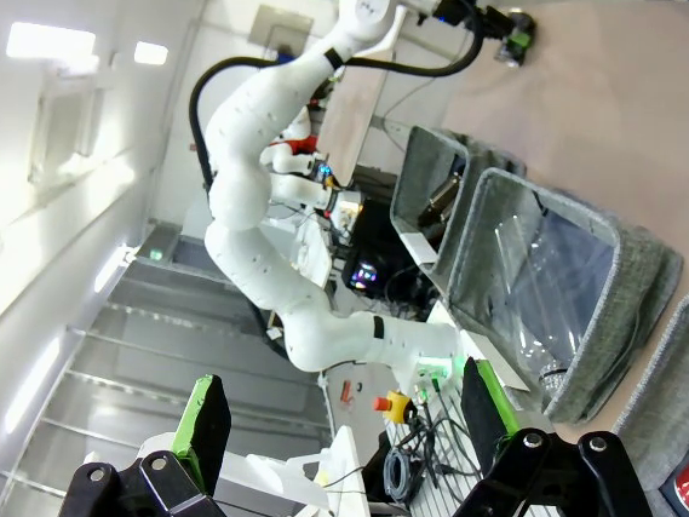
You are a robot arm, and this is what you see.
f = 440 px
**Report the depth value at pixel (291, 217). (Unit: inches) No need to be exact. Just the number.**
100

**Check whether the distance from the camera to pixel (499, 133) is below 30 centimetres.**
no

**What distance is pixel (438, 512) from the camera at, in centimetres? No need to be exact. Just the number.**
83

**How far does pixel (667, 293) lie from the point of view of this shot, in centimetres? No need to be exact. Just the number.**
36

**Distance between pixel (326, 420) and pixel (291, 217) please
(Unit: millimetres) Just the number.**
2115

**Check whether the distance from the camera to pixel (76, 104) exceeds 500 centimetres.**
no

